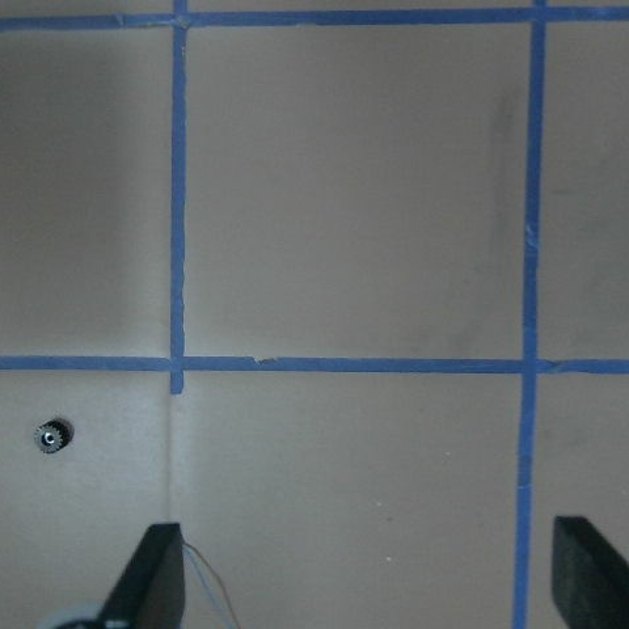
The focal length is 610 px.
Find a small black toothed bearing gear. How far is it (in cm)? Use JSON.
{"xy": [51, 435], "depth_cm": 42.9}
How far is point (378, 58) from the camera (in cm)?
41.1
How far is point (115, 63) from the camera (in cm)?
41.8
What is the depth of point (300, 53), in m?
0.41
